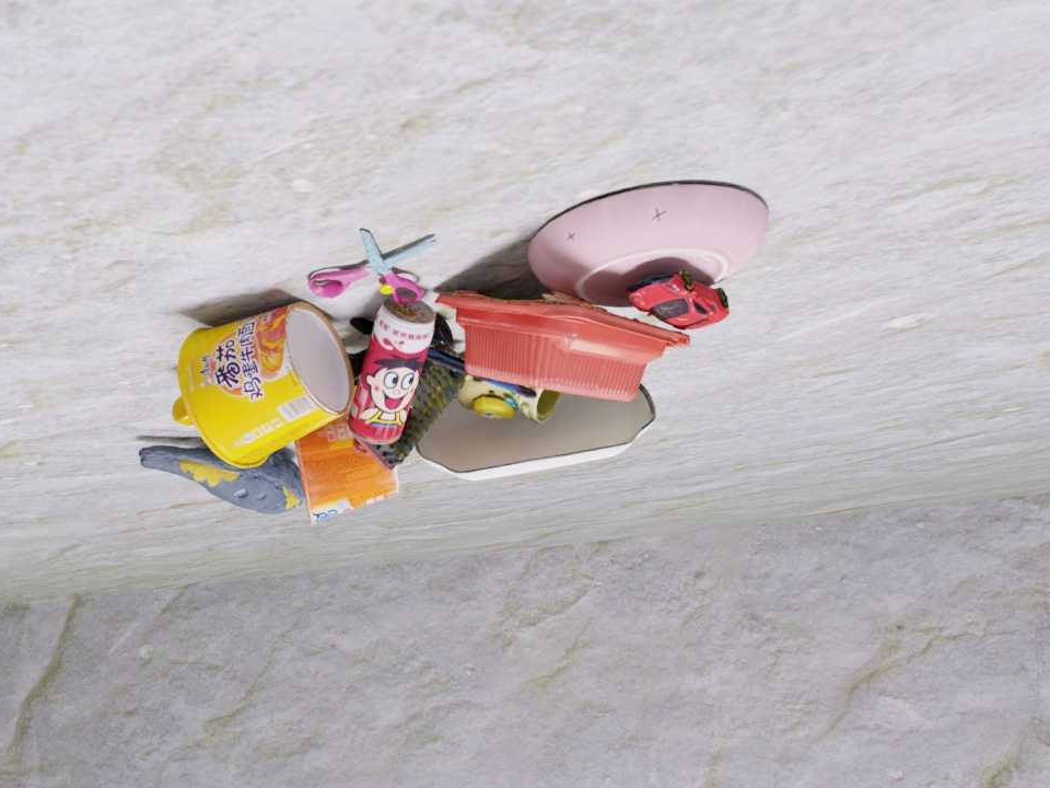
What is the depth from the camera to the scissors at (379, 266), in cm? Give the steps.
Opposite edges: (308, 281), (427, 291)
Real span across the view ≈ 9.8 cm
Apparent span = √((427 - 308)² + (291 - 281)²) = 119 px
Focal length ≈ 1000 px
Depth = focal length × real span / apparent span = 1000 × 9.8 / 119 = 82.4 cm
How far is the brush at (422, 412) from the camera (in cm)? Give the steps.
Opposite edges: (453, 370), (374, 456)
Real span across the view ≈ 12.1 cm
Apparent span = √((453 - 374)² + (456 - 370)²) = 117 px
Depth = focal length × real span / apparent span = 1000 × 12.1 / 117 = 103.4 cm
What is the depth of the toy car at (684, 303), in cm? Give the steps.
Opposite edges: (640, 280), (720, 320)
Real span across the view ≈ 7.3 cm
Apparent span = √((720 - 640)² + (320 - 280)²) = 89 px
Depth = focal length × real span / apparent span = 1000 × 7.3 / 89 = 82.0 cm
